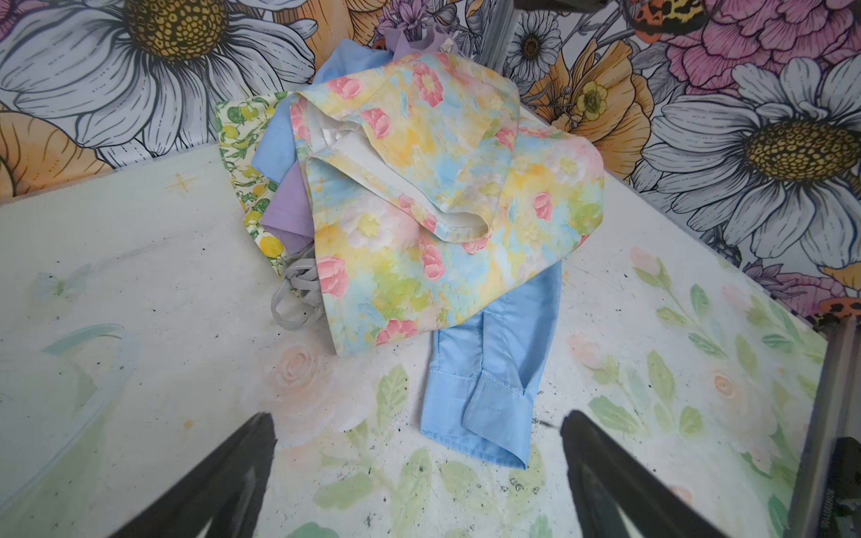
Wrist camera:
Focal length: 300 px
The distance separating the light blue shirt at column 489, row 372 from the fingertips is 8.6 inches.
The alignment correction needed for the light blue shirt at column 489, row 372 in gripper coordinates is 2.8 inches right and 5.4 inches down.
